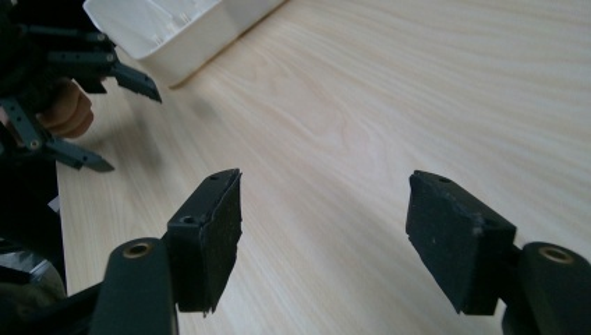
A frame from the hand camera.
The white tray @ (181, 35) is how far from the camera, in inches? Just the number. 13
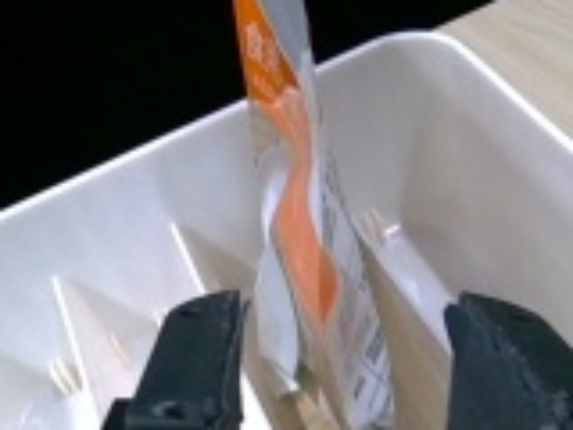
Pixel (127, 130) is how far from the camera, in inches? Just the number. 44
